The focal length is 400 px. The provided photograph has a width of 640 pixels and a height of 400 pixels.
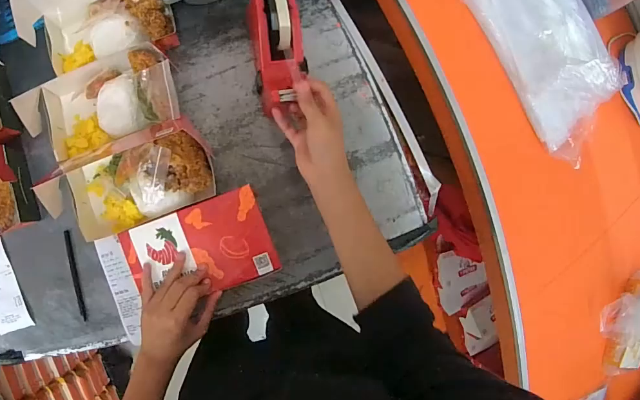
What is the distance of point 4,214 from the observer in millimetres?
421

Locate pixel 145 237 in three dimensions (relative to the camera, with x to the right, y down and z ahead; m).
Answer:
(-0.207, 0.050, 0.447)

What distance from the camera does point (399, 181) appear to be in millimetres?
559

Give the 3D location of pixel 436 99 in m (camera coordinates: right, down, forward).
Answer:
(0.193, -0.151, 0.607)

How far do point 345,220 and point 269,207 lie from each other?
5.58 inches

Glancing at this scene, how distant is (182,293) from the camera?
0.415m

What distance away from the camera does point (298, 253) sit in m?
0.537

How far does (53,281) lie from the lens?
47.7 cm

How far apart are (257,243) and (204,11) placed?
34.8cm

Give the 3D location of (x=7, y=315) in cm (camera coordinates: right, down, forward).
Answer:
(-46.1, 20.6, 45.6)

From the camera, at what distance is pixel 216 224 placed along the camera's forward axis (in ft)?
1.504

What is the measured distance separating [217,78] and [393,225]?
1.058 feet

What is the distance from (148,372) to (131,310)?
140mm

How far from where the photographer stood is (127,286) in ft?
1.637

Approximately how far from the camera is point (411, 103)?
111.5 centimetres

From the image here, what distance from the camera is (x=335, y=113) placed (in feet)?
1.482
